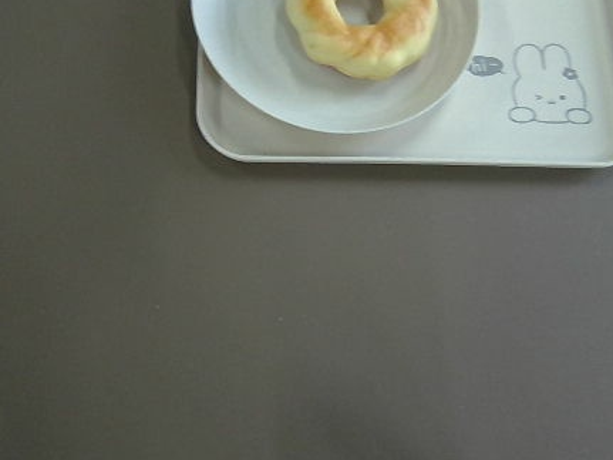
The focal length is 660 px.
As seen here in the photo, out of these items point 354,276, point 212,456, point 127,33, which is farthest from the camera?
point 127,33

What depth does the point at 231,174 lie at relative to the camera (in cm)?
43.8

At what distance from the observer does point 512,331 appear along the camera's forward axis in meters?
0.425

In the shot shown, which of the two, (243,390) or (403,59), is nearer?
(243,390)

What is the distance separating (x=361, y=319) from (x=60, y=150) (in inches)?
8.89

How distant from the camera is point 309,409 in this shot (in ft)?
1.332

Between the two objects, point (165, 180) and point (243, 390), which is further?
point (165, 180)

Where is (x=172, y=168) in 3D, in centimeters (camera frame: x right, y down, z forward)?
(-8.8, -4.1, 43.6)

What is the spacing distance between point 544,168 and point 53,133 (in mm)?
332

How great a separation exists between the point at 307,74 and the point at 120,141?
0.135 meters

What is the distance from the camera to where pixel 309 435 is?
1.320 feet

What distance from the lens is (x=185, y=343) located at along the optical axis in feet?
1.347

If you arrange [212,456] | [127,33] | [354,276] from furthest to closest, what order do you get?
1. [127,33]
2. [354,276]
3. [212,456]

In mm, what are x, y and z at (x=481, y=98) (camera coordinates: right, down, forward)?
(123, -92, 459)

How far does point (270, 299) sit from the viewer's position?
16.54 inches

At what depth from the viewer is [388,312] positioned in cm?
42.2

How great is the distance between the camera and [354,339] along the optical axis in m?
0.417

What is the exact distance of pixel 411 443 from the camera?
1.329 feet

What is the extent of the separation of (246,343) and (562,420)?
0.200m

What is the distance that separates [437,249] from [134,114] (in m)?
0.222

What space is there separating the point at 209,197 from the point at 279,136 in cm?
6.2

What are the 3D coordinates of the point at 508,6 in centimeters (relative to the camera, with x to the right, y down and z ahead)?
(14.9, -16.5, 47.9)

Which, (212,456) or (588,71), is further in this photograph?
(588,71)
